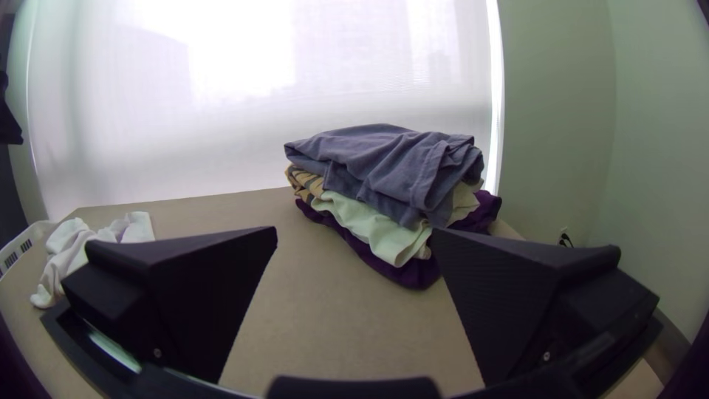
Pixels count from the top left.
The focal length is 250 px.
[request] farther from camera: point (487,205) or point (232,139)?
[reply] Point (232,139).
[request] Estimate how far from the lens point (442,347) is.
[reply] About 6.6 inches.
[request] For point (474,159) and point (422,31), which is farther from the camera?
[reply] Point (422,31).
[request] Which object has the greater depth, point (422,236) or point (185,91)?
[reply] Point (185,91).
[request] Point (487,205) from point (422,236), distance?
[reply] About 4.8 inches.
